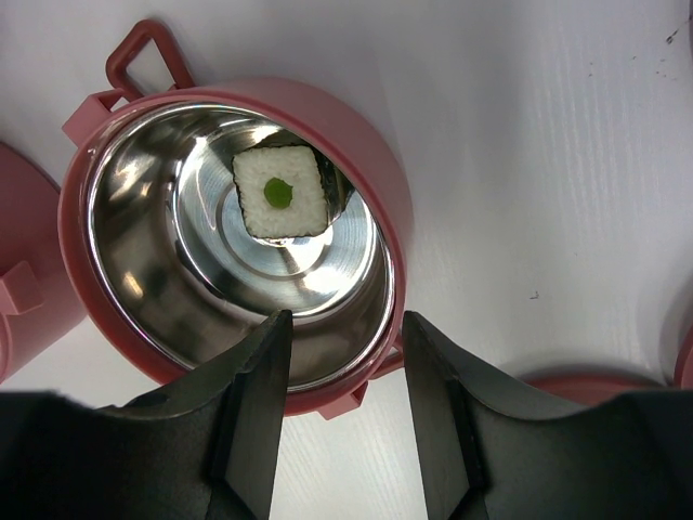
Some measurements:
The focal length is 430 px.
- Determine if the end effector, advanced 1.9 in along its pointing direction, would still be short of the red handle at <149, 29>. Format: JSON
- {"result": true}
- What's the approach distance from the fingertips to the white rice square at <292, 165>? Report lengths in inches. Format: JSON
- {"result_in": 2.7}
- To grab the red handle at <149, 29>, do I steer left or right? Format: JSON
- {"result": "left"}
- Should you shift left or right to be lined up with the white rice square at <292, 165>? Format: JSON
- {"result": "left"}
